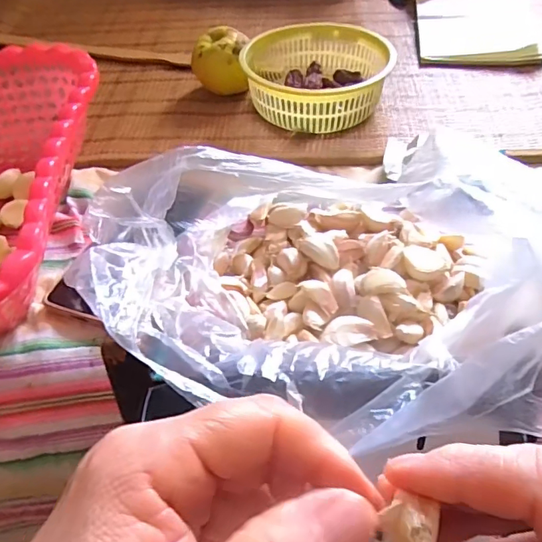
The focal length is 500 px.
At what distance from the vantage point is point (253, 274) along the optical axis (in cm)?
36.6

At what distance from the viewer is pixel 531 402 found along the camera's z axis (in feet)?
0.622

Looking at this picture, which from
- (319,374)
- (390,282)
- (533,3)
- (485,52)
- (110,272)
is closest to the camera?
(319,374)

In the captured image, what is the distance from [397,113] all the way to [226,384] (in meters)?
0.388

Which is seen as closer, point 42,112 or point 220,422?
point 220,422

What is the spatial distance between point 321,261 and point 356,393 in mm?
142

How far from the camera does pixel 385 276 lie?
0.339 metres

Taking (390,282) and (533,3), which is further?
(533,3)

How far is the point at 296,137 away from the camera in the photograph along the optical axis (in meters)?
0.501

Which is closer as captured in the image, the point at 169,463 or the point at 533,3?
the point at 169,463

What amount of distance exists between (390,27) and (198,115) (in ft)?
0.991

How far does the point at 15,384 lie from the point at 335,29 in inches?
18.20

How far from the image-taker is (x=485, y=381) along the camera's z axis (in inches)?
7.83

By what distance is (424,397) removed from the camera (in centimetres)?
20.9

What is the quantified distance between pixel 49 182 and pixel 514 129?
42.0cm

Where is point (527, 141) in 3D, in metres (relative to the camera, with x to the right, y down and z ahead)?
(0.241, -0.122, 0.467)

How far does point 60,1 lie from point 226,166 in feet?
2.012

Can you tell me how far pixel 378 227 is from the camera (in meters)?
0.379

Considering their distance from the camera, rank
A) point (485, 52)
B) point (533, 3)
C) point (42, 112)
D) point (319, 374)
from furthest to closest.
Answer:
point (533, 3), point (485, 52), point (42, 112), point (319, 374)

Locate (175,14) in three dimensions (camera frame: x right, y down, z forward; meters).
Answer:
(-0.138, -0.368, 0.712)

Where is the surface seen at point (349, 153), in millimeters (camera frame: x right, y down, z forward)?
(75, -113, 476)

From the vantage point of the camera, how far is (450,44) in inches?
23.70

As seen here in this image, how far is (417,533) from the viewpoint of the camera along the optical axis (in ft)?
0.435
